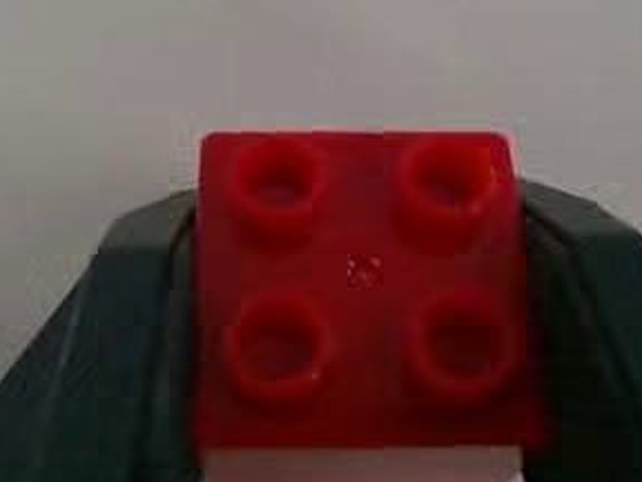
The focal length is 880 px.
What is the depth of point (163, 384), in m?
0.063
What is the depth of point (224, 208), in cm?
8.0
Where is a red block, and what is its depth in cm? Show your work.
Location: (360, 253)
Endpoints: (199, 324), (524, 324)
Size in the image = 524 - 199 = 325 px
Actual size ≈ 2.8 cm
Distance = focal length × actual size / size in the image = 880 × 2.8 / 325 = 7.6 cm
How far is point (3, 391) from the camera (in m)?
0.063
